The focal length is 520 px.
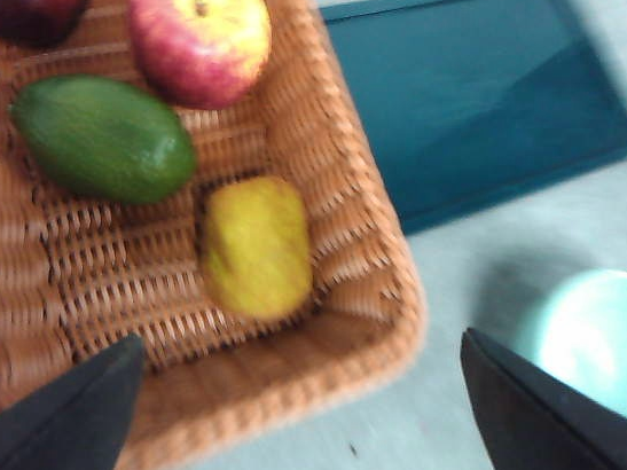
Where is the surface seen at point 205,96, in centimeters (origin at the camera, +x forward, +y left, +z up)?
(26.4, 5.5, 7.1)

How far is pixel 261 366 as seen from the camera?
9.64 inches

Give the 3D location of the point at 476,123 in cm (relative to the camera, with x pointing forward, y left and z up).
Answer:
(35.9, -11.2, 7.7)

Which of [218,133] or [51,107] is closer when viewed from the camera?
[51,107]

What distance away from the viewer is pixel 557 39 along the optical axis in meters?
0.400

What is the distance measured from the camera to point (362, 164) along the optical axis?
0.257 m

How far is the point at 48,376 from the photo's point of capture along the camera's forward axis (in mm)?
232

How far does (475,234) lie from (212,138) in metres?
0.177

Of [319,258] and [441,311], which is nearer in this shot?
[319,258]

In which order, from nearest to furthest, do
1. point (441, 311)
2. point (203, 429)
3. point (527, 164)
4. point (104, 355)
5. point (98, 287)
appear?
point (104, 355) → point (203, 429) → point (98, 287) → point (441, 311) → point (527, 164)

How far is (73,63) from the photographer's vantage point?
11.23 inches

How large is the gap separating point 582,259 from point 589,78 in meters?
0.144

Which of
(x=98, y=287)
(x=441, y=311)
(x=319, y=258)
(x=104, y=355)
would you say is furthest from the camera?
(x=441, y=311)

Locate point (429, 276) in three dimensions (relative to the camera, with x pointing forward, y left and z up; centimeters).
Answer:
(32.4, -7.2, -2.6)

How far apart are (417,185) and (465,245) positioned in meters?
0.050

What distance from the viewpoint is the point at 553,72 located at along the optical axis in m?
0.390

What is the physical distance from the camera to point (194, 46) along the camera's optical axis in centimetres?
24.2

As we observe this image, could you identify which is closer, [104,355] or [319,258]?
[104,355]

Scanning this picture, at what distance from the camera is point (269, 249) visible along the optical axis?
247 mm

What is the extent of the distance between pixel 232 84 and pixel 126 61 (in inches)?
2.97

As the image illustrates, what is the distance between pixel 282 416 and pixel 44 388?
0.447 feet

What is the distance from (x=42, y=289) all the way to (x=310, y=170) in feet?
0.473

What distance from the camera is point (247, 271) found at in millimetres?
242
